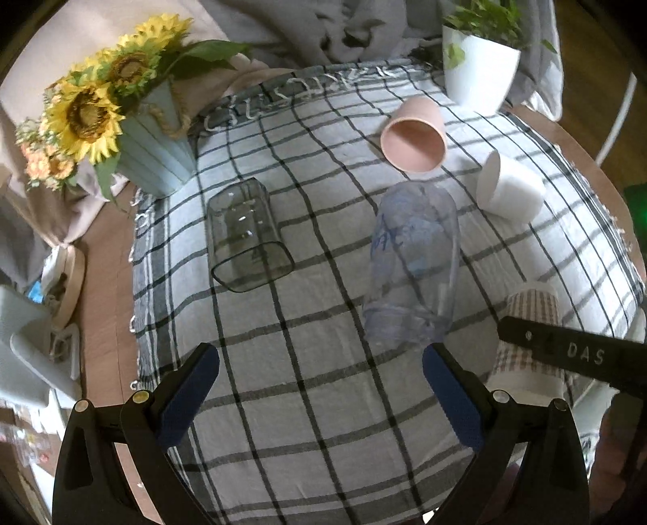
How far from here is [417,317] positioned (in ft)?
0.450

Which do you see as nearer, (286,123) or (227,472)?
(227,472)

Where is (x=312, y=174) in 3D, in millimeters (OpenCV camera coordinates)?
(-10, -119, 281)

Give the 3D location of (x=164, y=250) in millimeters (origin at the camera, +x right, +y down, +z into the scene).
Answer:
(-199, -30, 272)

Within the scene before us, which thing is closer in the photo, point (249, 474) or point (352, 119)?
point (249, 474)

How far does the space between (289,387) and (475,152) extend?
0.363 metres

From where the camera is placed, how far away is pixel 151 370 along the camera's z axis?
0.684ft

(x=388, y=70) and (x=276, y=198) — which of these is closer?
(x=276, y=198)

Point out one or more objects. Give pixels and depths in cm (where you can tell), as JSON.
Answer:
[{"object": "clear plastic tumbler", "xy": [413, 266]}, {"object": "grey checked tablecloth", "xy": [307, 404], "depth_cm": 18.0}]

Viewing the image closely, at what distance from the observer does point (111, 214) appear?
35.9cm

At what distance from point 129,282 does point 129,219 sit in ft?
0.463

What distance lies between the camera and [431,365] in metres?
0.095

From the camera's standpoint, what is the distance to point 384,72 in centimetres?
36.1

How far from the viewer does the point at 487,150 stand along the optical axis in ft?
0.862

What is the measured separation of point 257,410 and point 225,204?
7.48 inches

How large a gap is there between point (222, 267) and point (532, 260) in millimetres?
330

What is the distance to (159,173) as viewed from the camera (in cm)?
27.9

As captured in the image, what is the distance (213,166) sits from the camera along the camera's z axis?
327 mm
